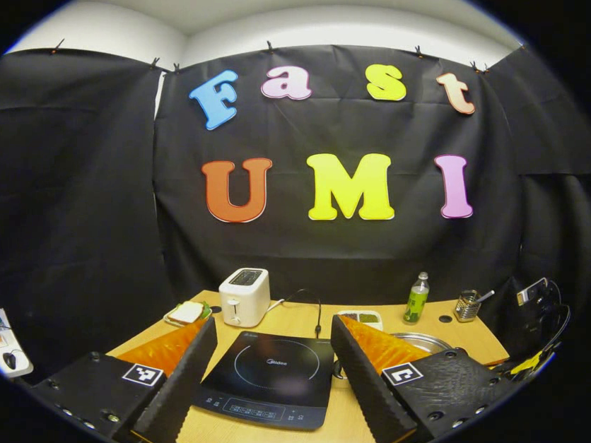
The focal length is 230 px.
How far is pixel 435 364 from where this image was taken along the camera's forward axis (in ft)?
0.209

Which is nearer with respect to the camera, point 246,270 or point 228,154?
point 246,270

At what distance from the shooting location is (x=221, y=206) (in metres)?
0.913

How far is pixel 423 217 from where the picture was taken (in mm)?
808

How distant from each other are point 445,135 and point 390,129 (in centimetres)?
26.4

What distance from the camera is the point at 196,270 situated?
3.089ft

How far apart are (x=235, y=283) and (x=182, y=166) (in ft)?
2.248

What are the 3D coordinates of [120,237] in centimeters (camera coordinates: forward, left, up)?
(74.5, 73.6, -7.5)

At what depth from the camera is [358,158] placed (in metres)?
0.838

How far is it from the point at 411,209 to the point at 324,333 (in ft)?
2.005

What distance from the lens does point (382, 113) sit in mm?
796

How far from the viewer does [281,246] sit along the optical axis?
89.3 centimetres

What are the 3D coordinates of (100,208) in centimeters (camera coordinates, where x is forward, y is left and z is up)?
(66.3, 78.4, 6.5)

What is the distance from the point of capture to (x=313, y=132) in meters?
0.850

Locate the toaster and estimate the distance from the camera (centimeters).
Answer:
[244,297], 60.6 centimeters

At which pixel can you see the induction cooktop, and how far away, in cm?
(270, 379), 35.7 cm

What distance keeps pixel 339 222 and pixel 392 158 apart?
0.365m

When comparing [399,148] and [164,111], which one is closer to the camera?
[399,148]

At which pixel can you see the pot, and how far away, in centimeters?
(425, 342), 43.1 centimeters
